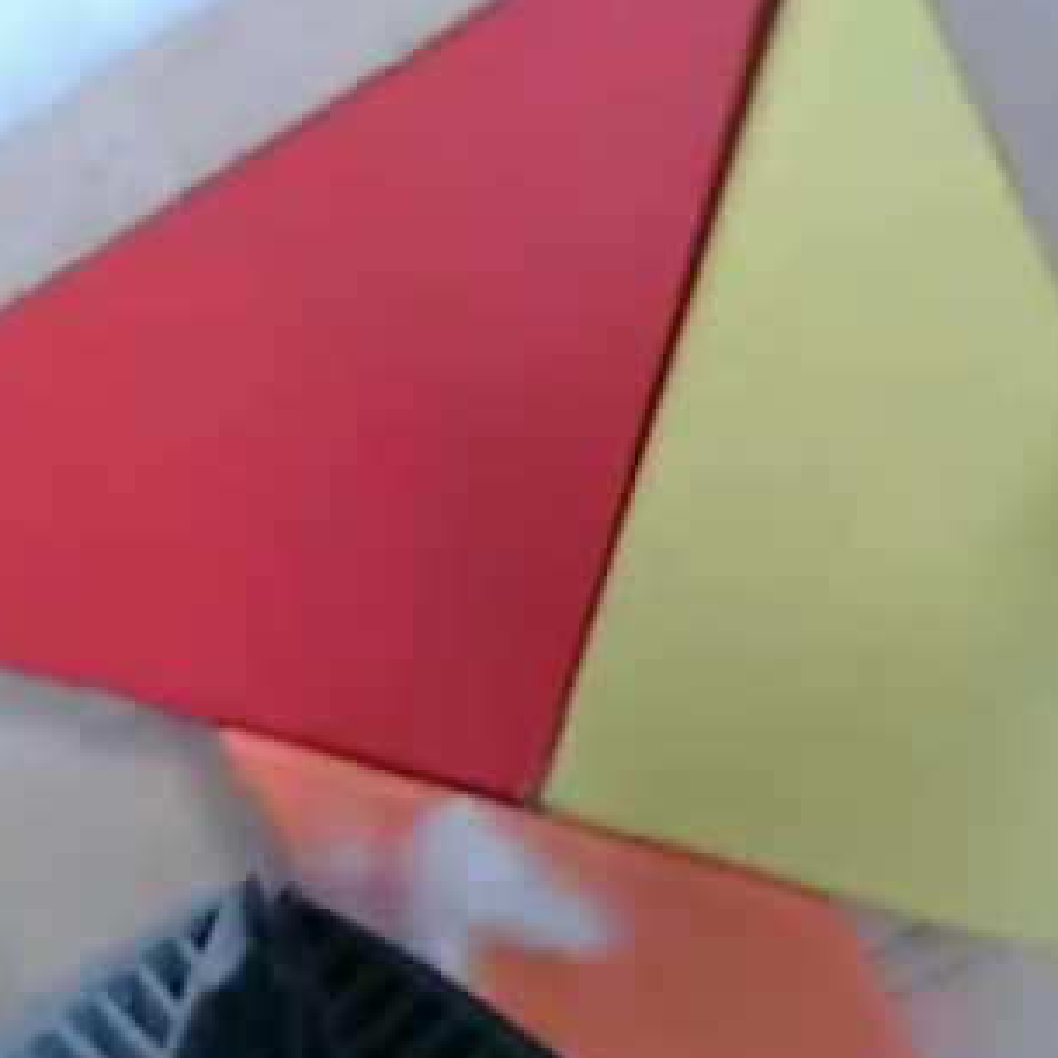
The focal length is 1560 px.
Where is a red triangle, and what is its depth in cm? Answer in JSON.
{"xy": [282, 466], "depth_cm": 11.8}
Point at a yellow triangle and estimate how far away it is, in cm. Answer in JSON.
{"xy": [900, 667], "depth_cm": 12.1}
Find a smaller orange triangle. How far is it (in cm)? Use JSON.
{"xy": [709, 990], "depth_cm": 12.6}
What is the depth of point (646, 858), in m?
0.124
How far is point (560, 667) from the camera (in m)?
0.120
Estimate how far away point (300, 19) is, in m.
0.111
